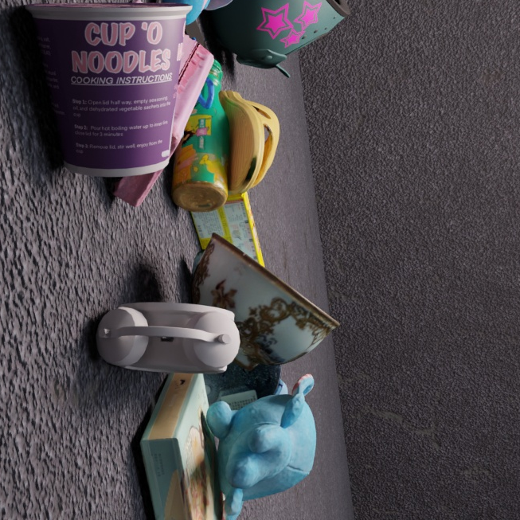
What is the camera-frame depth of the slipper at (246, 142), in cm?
97.9
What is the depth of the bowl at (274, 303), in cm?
74.8
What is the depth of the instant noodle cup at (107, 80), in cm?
56.9
